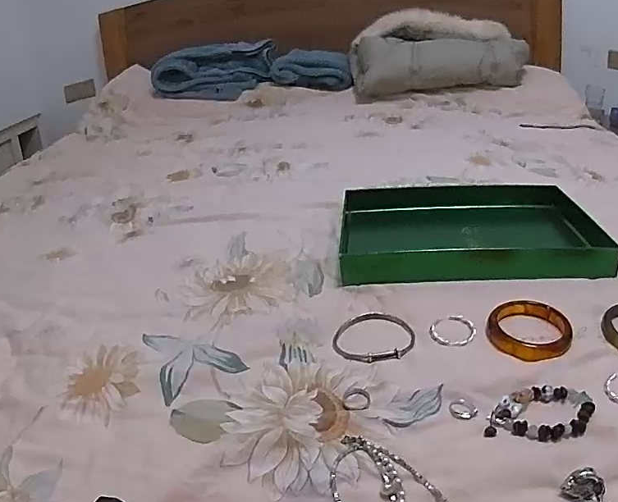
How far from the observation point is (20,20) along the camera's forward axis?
1947mm

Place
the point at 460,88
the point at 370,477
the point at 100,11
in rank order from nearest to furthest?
1. the point at 370,477
2. the point at 460,88
3. the point at 100,11

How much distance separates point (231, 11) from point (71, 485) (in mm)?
1939

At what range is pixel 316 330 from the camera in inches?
17.41

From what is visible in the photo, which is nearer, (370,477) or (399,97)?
(370,477)

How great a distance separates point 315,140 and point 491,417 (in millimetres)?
879

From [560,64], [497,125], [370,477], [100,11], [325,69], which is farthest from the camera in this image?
[100,11]

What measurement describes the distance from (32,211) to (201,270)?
0.601 metres

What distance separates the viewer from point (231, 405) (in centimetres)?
36.1

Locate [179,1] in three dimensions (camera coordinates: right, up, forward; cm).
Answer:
(-54.0, 105.3, 187.0)

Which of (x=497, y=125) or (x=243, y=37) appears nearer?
(x=497, y=125)

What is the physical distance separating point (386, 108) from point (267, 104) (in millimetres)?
414

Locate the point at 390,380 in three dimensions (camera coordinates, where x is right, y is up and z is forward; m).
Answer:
(0.062, -0.098, 0.372)

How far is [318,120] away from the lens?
1.325 meters

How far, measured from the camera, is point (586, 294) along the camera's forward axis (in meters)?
0.451

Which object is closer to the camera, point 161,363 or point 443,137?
point 161,363

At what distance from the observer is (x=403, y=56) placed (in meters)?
1.441

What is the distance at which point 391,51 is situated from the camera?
1.462 m

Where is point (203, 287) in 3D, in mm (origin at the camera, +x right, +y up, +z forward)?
(-112, -37, 533)

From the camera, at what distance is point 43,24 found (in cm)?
196.6

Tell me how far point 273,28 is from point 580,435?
1907 mm

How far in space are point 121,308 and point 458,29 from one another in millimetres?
1414

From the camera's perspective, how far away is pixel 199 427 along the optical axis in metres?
0.342
